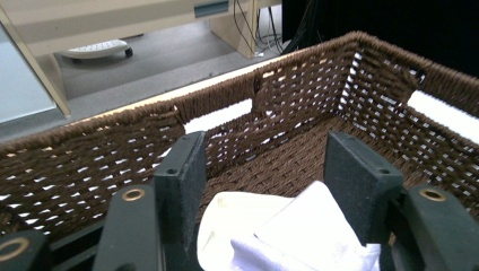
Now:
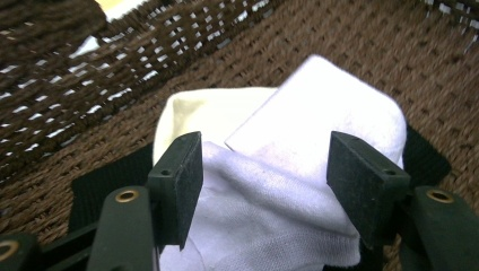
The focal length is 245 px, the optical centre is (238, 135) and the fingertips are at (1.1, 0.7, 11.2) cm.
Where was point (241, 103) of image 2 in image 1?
[263, 206]
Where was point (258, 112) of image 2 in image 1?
[278, 214]
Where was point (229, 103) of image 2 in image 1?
[255, 204]
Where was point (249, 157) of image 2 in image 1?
[272, 245]
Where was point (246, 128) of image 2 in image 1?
[270, 225]
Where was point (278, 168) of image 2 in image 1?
[294, 255]
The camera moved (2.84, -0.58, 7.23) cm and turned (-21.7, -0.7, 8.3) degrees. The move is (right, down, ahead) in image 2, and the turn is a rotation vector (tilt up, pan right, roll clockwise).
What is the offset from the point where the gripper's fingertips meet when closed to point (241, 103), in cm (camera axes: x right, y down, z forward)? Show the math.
Match in image 1: (263, 206)
Lens distortion: small
Without the rotation = (263, 206) rotated by (21.7, 0.7, -8.3) degrees = (268, 107)
Shift in x = 268 - 241 = 27 px
Pixels from centre = 268 - 238 = 30 px
Depth = (focal length * move right - pixels from centre * move ahead) / shift = (245 * 2.84 - 30 * 7.23) / 27 = (695.8 - 216.9) / 27 = 478.9 / 27 = 17.7 cm
Right of the camera = (x - centre x) * depth / focal length = (241 - 238) * 17.7 / 245 = 0.2 cm
Down from the camera = (y - centre y) * depth / focal length = (103 - 135) * 17.7 / 245 = -2.3 cm
Offset = (right, down, depth) - fingertips = (0.2, -2.3, 17.7) - (1.1, 0.7, 11.2) = (-0.9, -3.0, 6.5) cm
If I closed now, would that point be between the fingertips? no
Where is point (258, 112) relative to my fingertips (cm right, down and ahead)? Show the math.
Match in image 1: (278, 214)
Lens distortion: small
Without the rotation = (278, 214) rotated by (21.7, 0.7, -8.3) degrees = (283, 112)
Shift in x = 283 - 258 = 25 px
Pixels from centre = 283 - 238 = 45 px
Depth = (focal length * move right - pixels from centre * move ahead) / shift = (245 * 2.84 - 45 * 7.23) / 25 = (695.8 - 325.35) / 25 = 370.45 / 25 = 14.8 cm
Right of the camera = (x - centre x) * depth / focal length = (258 - 238) * 14.8 / 245 = 1.2 cm
Down from the camera = (y - centre y) * depth / focal length = (112 - 135) * 14.8 / 245 = -1.4 cm
Offset = (right, down, depth) - fingertips = (1.2, -1.4, 14.8) - (1.1, 0.7, 11.2) = (0.1, -2.1, 3.6) cm
If I closed now, would that point be between the fingertips? no
